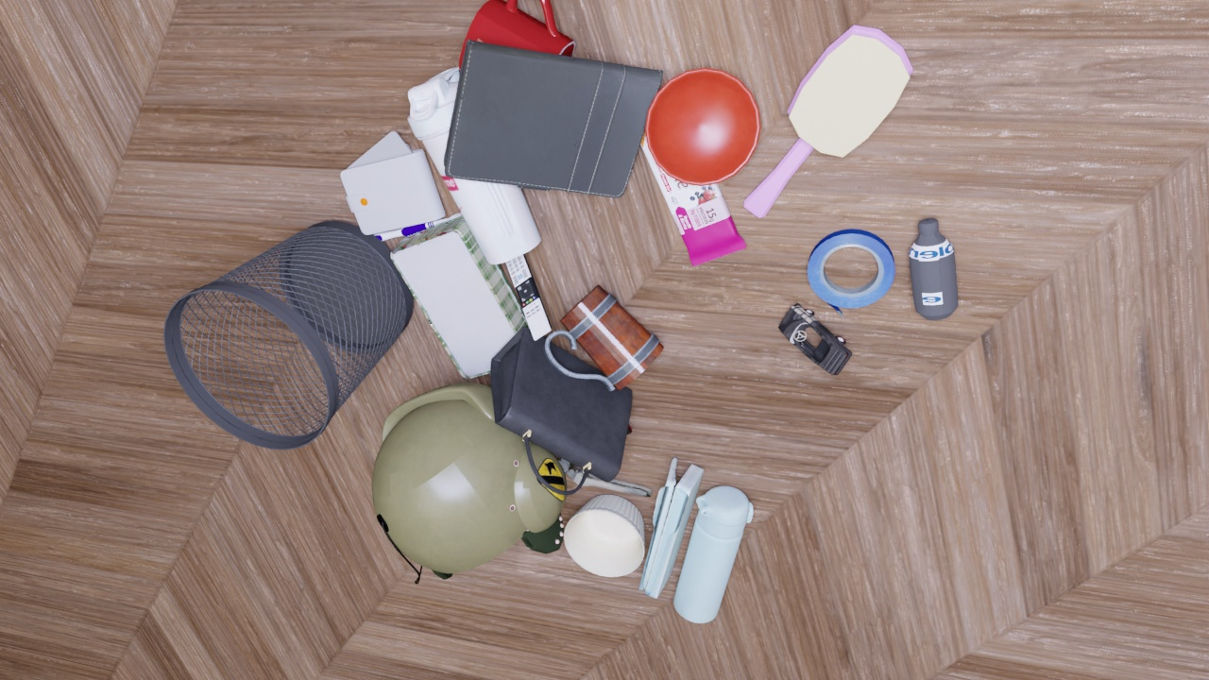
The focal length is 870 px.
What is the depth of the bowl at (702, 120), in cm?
93.4
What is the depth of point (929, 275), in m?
0.917
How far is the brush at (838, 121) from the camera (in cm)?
91.2
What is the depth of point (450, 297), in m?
1.086
